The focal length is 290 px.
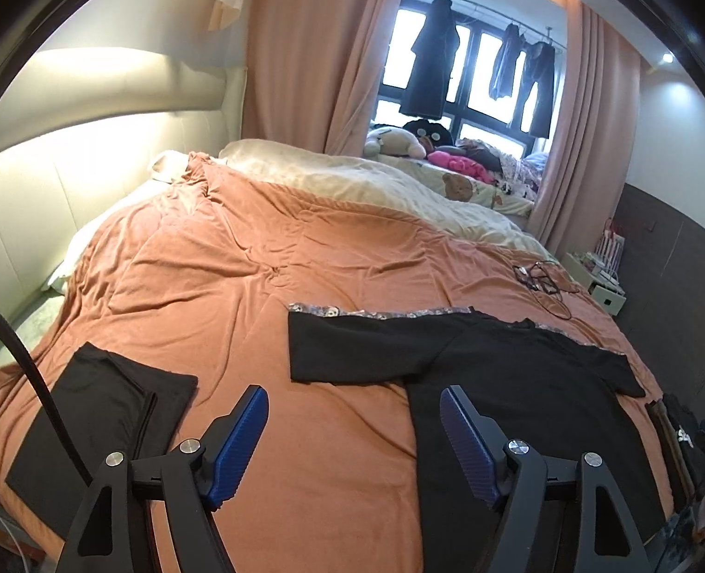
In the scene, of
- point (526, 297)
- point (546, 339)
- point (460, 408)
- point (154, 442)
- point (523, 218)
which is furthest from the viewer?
point (523, 218)

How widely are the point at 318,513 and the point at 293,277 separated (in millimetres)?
483

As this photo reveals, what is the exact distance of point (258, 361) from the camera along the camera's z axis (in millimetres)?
402

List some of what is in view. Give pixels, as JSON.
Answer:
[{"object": "folded black garment", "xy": [104, 417]}]

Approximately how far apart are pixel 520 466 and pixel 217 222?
0.735 metres

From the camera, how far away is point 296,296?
0.568 m

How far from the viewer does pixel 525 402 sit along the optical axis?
40.3 centimetres

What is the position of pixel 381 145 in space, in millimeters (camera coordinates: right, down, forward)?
(159, -795, 1459)

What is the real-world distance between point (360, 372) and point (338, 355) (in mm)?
46

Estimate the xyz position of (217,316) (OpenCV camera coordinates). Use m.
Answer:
(-0.240, 0.050, 0.466)

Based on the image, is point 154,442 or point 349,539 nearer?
point 349,539

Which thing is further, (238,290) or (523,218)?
(523,218)

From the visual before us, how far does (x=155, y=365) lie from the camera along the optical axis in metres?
0.341

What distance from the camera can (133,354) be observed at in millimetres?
344

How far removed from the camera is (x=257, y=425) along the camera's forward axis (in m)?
0.096

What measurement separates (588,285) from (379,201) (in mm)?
1350

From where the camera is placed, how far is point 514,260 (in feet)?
3.033

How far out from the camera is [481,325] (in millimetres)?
584
